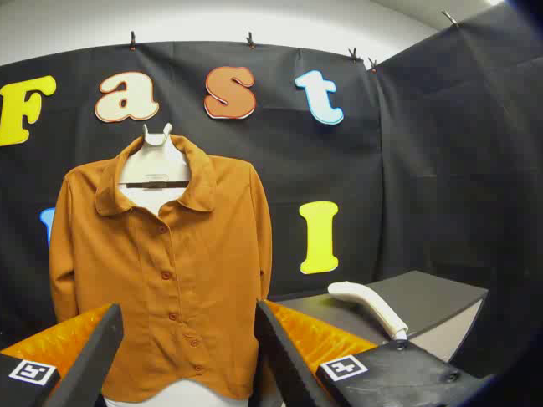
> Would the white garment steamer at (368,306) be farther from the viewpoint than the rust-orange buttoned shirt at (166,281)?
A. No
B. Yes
B. Yes
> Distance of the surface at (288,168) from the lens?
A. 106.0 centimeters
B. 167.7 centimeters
A. 106.0 centimeters
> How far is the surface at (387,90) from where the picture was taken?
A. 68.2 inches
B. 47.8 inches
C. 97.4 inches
B. 47.8 inches
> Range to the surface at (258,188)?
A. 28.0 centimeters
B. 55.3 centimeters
B. 55.3 centimeters
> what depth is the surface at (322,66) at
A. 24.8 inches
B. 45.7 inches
B. 45.7 inches
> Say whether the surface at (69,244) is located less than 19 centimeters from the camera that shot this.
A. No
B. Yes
A. No
